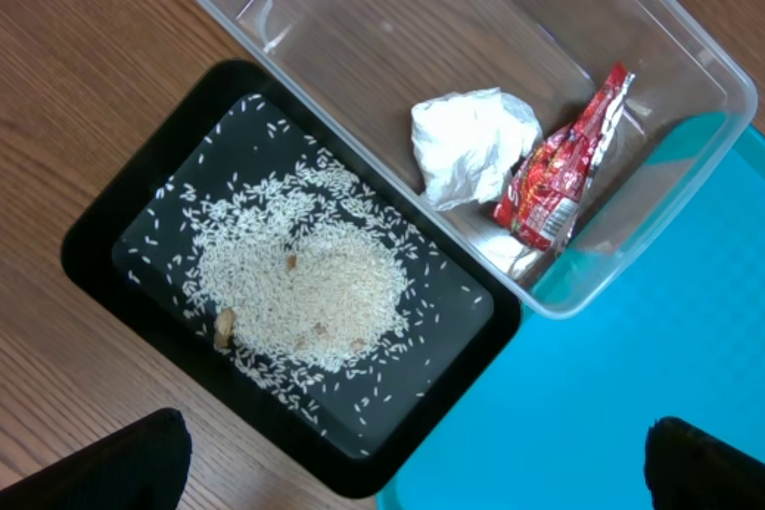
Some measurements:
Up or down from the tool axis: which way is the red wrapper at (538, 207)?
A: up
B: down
B
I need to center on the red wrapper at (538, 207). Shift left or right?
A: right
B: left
A
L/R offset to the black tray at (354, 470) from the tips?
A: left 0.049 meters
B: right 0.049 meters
A
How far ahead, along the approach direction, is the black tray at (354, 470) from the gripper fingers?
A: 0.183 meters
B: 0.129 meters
A
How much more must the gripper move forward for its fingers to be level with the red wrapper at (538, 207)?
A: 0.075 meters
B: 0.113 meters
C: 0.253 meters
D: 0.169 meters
C
